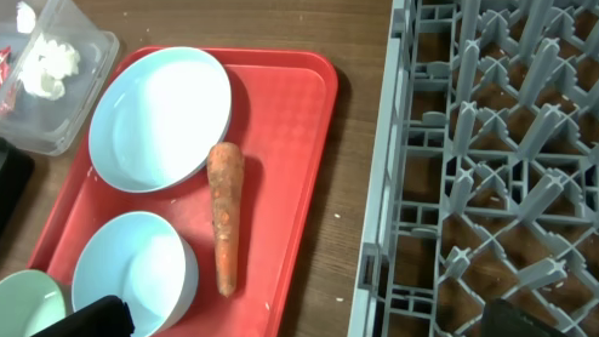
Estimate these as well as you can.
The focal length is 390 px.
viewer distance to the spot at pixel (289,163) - 39.9 cm.
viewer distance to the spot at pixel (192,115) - 45.2 cm.
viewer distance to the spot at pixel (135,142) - 46.3 cm.
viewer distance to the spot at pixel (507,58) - 34.4 cm.
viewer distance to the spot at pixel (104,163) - 45.1 cm.
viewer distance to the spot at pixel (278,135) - 41.5 cm.
